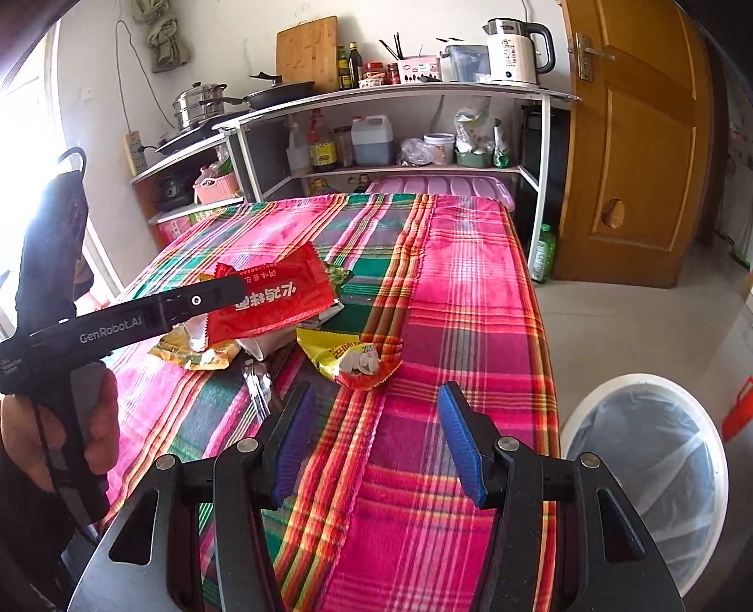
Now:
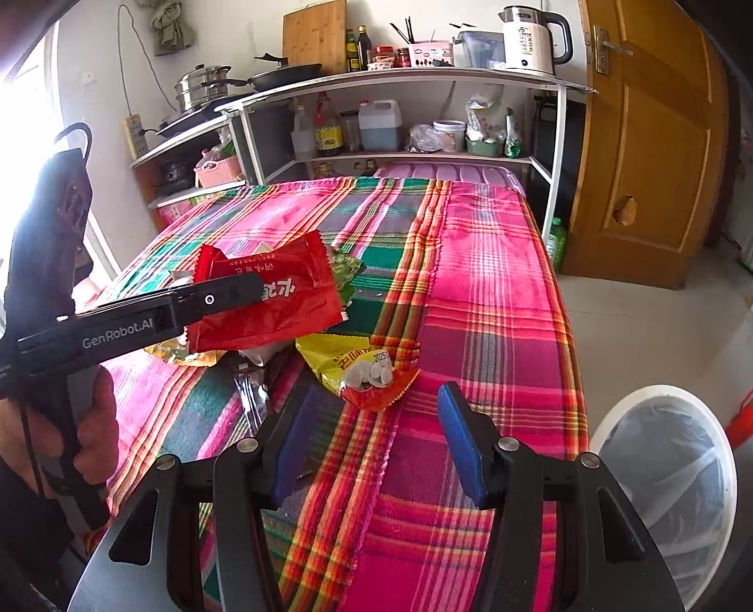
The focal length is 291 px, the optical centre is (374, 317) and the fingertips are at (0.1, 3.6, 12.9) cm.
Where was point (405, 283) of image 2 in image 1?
[391, 289]
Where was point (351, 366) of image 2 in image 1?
[344, 356]
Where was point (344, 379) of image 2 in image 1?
[337, 365]
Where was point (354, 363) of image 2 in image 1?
[346, 353]
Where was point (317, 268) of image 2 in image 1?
[314, 273]
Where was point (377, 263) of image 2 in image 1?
[366, 273]
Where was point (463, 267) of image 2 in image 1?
[443, 273]
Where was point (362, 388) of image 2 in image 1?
[353, 373]
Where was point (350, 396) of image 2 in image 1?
[343, 379]
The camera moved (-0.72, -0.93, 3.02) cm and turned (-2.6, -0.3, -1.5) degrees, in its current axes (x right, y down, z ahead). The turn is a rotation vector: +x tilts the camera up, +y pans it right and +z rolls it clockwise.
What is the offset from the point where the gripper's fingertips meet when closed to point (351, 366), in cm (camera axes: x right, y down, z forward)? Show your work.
In image 1: (344, 356)
Lens distortion: small
Without the rotation = (344, 356) rotated by (2.6, 0.3, 1.5) degrees = (345, 342)
Parallax in y = 342 − 366 = -24 px
Pixels from centre = 342 − 317 = 25 px
Depth = (focal length × move down − pixels from centre × move ahead) ÷ parallax = (291 × (-0.93) − 25 × 3.02) ÷ (-24) = (-270.63 − 75.5) ÷ (-24) = -346.13 ÷ (-24) = 14.4 cm
Right of the camera = (x − centre x) × depth ÷ focal length = (351 − 374) × 14.4 ÷ 291 = -1.1 cm
Down from the camera = (y − centre y) × depth ÷ focal length = (366 − 317) × 14.4 ÷ 291 = 2.4 cm
From the fingertips = (right, down, depth) − fingertips = (-1.1, 2.4, 14.4) − (0.1, 3.6, 12.9) = (-1.2, -1.2, 1.5) cm
Would the fingertips close on that exact spot? no
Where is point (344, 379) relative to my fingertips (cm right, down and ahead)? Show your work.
In image 1: (337, 365)
Lens distortion: small
Without the rotation = (337, 365) rotated by (2.6, 0.3, 1.5) degrees = (338, 351)
Parallax in y = 351 − 379 = -28 px
Pixels from centre = 351 − 317 = 34 px
Depth = (focal length × move down − pixels from centre × move ahead) ÷ parallax = (291 × (-0.93) − 34 × 3.02) ÷ (-28) = (-270.63 − 102.68) ÷ (-28) = -373.31 ÷ (-28) = 13.3 cm
Right of the camera = (x − centre x) × depth ÷ focal length = (344 − 374) × 13.3 ÷ 291 = -1.4 cm
Down from the camera = (y − centre y) × depth ÷ focal length = (379 − 317) × 13.3 ÷ 291 = 2.8 cm
From the fingertips = (right, down, depth) − fingertips = (-1.4, 2.8, 13.3) − (0.1, 3.6, 12.9) = (-1.5, -0.8, 0.4) cm
Would the fingertips close on that exact spot? maybe
